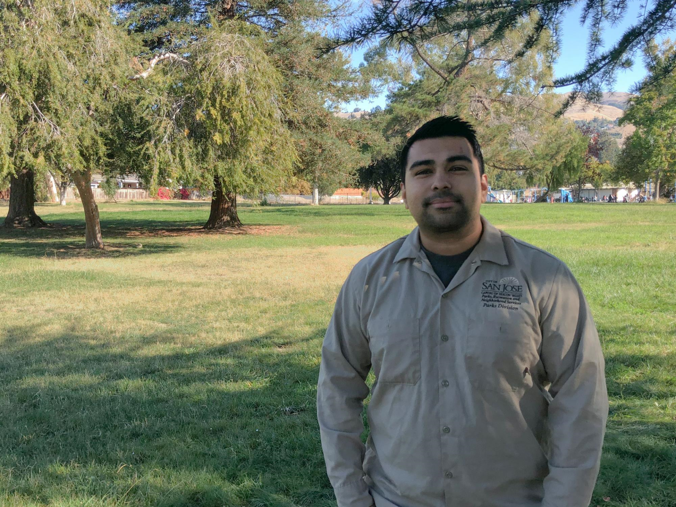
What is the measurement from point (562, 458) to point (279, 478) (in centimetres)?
233

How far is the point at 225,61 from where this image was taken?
1374 cm

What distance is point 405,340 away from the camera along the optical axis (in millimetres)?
1996

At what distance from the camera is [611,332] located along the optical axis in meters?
7.15

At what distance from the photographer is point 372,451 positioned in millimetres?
2180

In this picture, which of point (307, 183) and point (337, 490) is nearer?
point (337, 490)

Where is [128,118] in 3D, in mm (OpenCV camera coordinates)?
(-5064, -3266, 14586)

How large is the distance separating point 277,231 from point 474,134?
22650 mm

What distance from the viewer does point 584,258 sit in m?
13.4

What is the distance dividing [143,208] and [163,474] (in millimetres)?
49579

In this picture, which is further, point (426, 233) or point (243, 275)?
point (243, 275)

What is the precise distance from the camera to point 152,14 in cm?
2116

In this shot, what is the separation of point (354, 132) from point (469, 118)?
33.5 feet

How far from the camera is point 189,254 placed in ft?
54.5

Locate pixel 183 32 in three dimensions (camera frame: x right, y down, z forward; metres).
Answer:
(-5.05, -7.23, 19.69)

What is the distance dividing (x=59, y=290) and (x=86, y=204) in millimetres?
5926

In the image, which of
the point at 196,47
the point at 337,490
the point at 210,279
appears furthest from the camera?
the point at 196,47

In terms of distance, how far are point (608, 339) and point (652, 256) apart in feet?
25.0

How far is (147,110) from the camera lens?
46.6 ft

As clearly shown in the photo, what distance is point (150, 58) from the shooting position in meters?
17.8

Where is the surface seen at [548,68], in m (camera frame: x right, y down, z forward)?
(1.93, -1.70, 5.54)

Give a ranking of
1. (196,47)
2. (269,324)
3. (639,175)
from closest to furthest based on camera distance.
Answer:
1. (269,324)
2. (196,47)
3. (639,175)
